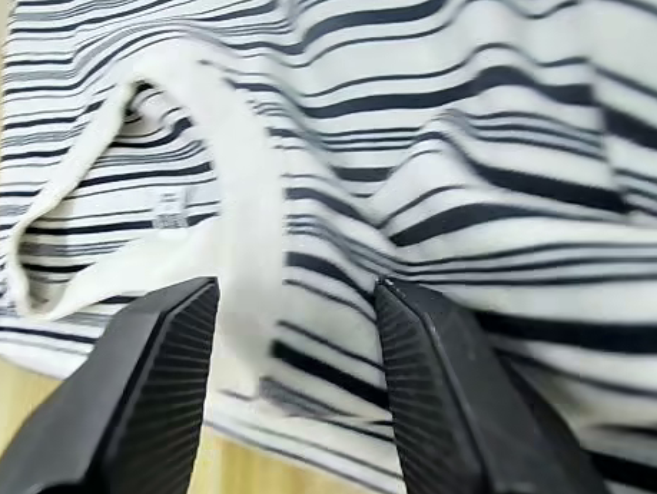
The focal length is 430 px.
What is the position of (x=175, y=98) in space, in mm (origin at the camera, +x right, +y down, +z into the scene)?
(-54, -52, 153)

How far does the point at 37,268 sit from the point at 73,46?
112 millimetres

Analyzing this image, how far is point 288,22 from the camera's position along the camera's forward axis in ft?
0.47

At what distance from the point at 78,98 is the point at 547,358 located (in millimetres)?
213

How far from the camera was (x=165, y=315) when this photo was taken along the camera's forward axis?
72 mm

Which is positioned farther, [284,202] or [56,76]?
[56,76]

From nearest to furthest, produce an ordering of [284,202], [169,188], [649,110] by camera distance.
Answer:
[649,110], [284,202], [169,188]

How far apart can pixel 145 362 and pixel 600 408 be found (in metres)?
0.07

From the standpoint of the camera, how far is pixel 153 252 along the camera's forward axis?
0.15 meters

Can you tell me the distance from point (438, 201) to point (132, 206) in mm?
118

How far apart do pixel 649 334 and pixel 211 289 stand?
0.254 ft

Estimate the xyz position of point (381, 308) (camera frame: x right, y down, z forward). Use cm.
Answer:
(1.1, 1.3, 8.9)

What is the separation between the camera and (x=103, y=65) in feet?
0.64

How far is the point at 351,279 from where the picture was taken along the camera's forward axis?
0.10 meters

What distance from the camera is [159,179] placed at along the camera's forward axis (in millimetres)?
157

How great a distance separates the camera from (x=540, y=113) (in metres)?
0.10

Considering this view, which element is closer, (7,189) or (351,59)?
(351,59)

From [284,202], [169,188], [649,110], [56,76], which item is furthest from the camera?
[56,76]

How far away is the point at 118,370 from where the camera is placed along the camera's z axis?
2.39 inches

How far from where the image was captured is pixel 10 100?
0.712ft

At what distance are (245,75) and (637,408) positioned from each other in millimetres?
132

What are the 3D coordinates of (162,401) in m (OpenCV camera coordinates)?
(-0.025, 0.024, 0.064)

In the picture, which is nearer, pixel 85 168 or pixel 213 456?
pixel 213 456
